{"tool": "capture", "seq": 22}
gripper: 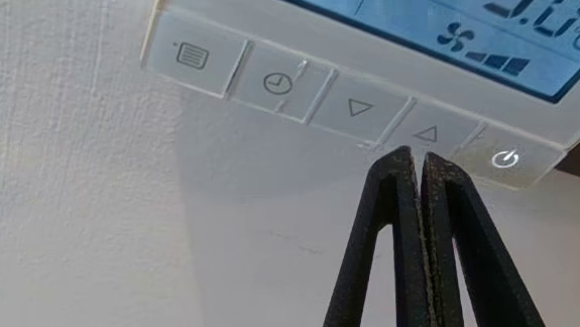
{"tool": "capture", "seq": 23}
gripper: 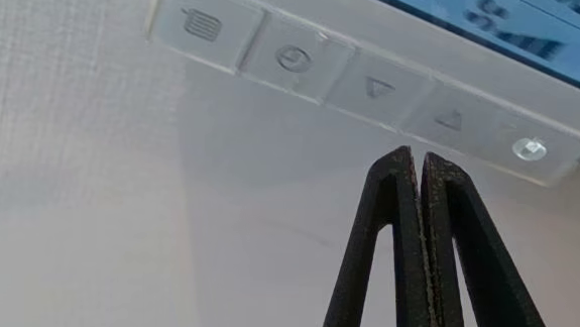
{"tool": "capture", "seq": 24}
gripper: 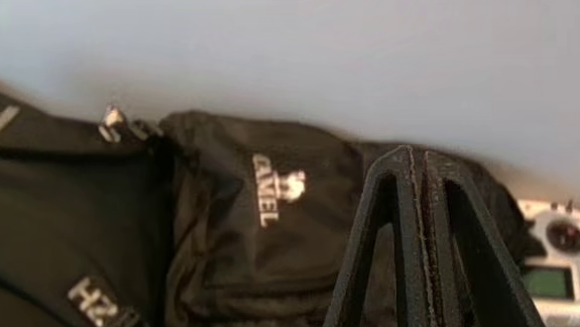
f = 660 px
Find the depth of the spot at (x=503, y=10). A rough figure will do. 24in.
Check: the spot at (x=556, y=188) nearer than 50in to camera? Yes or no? Yes.
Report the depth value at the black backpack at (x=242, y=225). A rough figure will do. 26in.
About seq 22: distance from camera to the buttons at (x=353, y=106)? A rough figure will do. 5in.
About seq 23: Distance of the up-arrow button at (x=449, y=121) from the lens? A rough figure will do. 5in.
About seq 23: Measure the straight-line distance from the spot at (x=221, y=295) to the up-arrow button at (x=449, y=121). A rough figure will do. 4in.
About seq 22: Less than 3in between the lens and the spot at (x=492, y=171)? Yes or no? No.
